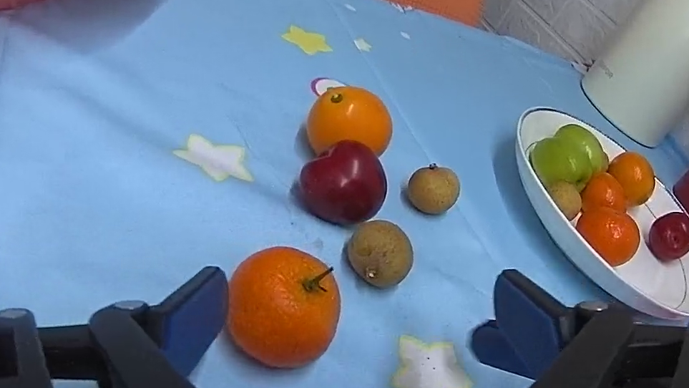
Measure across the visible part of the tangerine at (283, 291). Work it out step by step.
True size ≈ 4.1 cm
Opposite edges: (283, 246), (283, 369)
Apparent size = 369 - 246 = 123 px
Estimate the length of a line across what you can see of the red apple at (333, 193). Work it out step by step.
True size ≈ 3.9 cm
Opposite edges: (308, 211), (380, 163)
Apparent size = sqrt((380 - 308)^2 + (211 - 163)^2) = 87 px
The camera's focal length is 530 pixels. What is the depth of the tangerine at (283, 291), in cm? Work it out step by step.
Distance = focal length * true size / apparent size = 530 * 4.1 / 123 = 17.7 cm
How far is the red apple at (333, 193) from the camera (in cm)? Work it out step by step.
Distance = focal length * true size / apparent size = 530 * 3.9 / 87 = 23.8 cm
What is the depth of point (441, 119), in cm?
38.1
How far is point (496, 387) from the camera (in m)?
0.21
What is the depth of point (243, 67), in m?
0.31
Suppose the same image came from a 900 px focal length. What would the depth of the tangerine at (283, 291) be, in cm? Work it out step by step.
Distance = focal length * true size / apparent size = 900 * 4.1 / 123 = 30.0 cm
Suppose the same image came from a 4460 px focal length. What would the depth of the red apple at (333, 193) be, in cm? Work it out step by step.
Distance = focal length * true size / apparent size = 4460 * 3.9 / 87 = 199.9 cm
